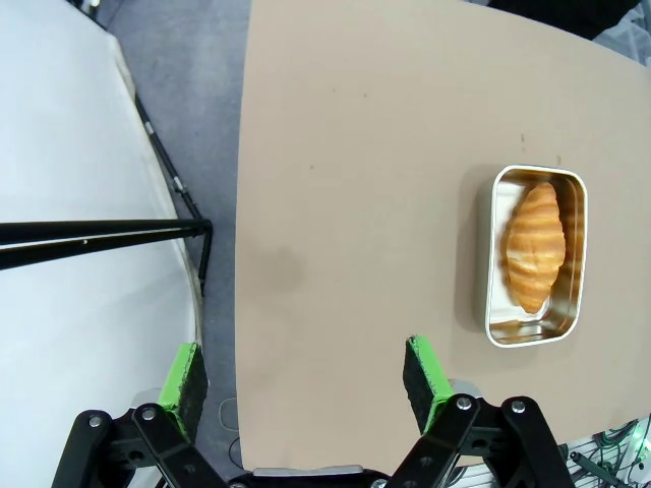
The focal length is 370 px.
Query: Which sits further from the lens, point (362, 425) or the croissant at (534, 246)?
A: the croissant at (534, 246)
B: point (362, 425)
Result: B
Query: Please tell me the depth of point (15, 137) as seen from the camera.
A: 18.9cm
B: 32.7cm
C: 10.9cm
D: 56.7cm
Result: D
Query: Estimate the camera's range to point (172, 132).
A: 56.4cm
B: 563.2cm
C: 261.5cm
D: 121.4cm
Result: D
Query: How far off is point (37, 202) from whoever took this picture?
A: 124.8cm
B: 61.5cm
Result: B
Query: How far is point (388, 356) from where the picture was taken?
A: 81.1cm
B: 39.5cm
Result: B
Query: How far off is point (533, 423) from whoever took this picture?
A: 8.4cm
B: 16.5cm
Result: A
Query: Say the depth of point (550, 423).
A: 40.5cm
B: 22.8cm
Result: A
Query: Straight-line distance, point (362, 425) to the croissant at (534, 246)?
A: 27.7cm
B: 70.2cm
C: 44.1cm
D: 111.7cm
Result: A
